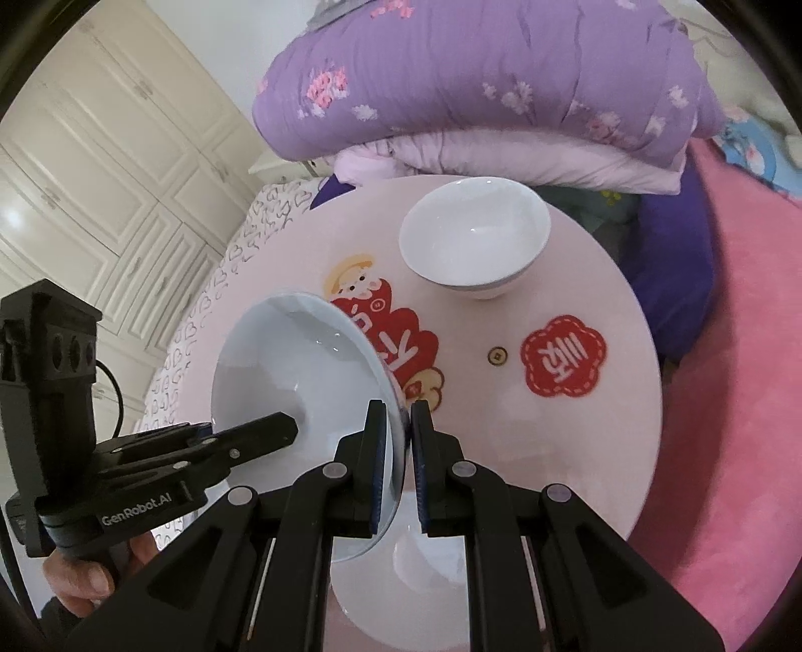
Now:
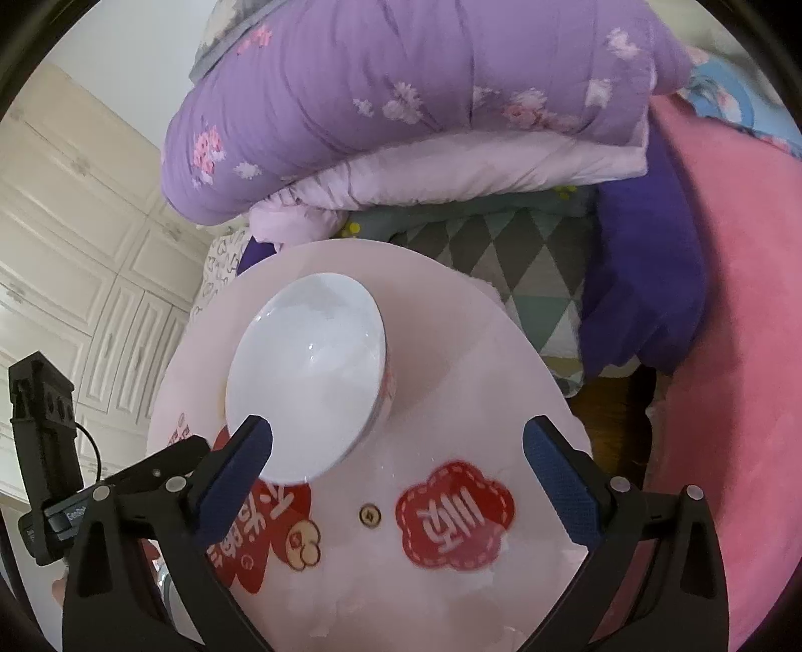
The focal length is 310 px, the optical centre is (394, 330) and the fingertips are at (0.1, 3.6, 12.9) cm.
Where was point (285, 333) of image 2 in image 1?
[451, 212]
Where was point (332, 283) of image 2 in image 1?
[497, 185]
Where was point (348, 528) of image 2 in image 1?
[476, 370]
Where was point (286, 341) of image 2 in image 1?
[449, 221]
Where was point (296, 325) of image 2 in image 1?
[460, 209]
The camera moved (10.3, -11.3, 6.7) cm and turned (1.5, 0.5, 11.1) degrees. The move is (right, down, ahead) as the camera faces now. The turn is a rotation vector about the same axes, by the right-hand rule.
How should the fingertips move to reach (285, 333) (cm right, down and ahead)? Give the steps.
Match in image 1: (451, 212)
Lens distortion: small
Corrected for the turn = (451, 212) rotated by (-1.5, -0.5, -11.1) degrees = (425, 213)
Shift in x = 425 - 285 = 140 px
Pixels from centre = 425 - 394 = 31 px
Depth = (focal length × move right - pixels from centre × move ahead) / shift = (310 × 10.3 - 31 × 6.7) / 140 = (3193 - 207.7) / 140 = 2985.3 / 140 = 21.3 cm
Right of the camera ≈ -7.8 cm
Down from the camera ≈ 0.2 cm
Offset = (right, down, depth) - fingertips = (-7.8, 0.2, 21.3) - (0.1, 3.6, 12.9) = (-7.9, -3.4, 8.4) cm
Would the fingertips close on that exact spot? no
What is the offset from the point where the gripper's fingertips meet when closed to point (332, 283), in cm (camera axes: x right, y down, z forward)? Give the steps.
Match in image 1: (497, 185)
Lens distortion: too large to triangulate
Estimated depth ≈ 18.4 cm
Right of the camera ≈ -3.8 cm
Down from the camera ≈ -2.9 cm
Offset = (right, down, depth) - fingertips = (-3.8, -2.9, 18.4) - (0.1, 3.6, 12.9) = (-3.9, -6.5, 5.5) cm
Would the fingertips close on that exact spot? no
